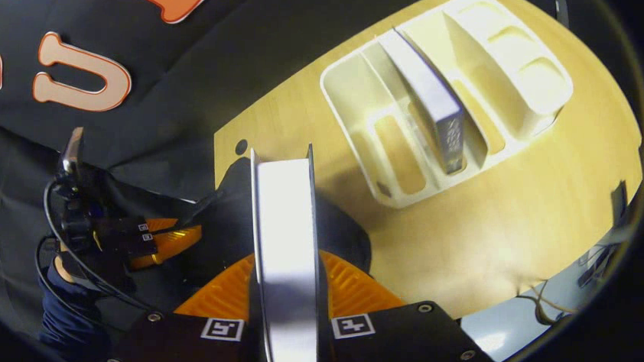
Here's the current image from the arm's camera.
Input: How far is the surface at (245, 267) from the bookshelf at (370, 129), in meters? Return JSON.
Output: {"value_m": 0.420}
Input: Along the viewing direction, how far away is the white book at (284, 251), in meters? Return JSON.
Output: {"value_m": 0.120}
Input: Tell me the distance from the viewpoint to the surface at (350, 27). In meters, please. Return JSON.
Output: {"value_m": 0.531}
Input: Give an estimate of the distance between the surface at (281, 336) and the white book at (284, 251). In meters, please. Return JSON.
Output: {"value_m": 0.061}
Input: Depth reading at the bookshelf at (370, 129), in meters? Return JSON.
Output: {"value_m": 0.483}
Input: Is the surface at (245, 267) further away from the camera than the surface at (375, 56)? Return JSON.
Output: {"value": false}
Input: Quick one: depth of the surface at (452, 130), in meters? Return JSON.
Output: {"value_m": 0.227}
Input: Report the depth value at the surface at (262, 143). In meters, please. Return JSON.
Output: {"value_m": 0.668}
